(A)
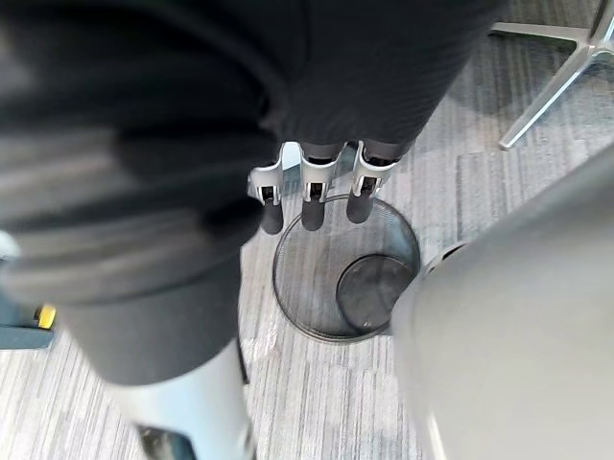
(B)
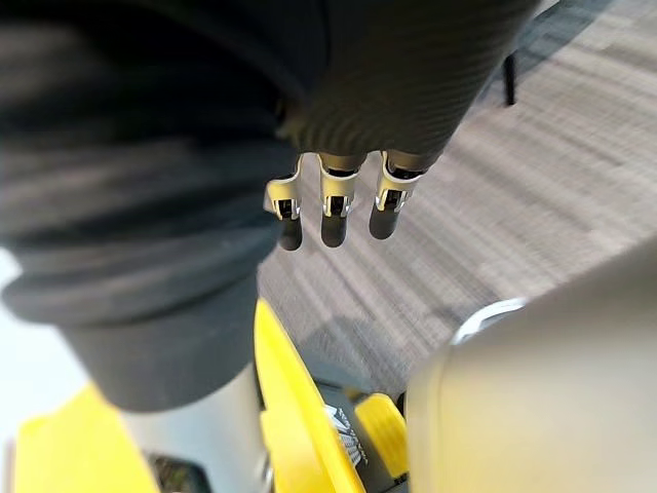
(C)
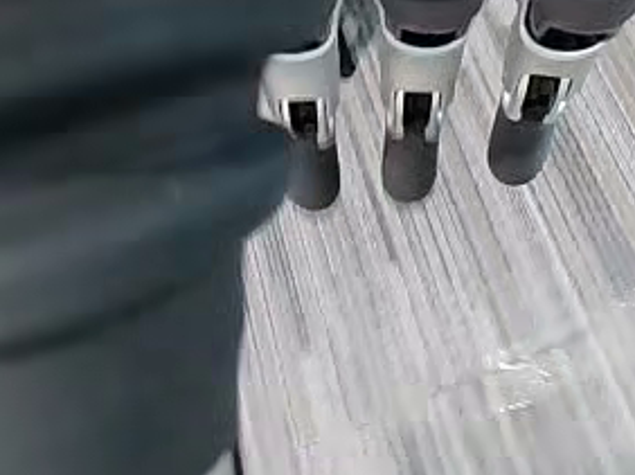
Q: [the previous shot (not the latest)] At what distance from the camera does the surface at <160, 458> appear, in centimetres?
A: 6
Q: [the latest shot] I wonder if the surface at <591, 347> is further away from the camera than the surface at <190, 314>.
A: yes
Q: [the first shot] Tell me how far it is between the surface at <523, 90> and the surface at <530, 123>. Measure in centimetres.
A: 8
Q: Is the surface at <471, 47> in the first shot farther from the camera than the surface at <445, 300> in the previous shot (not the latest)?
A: no
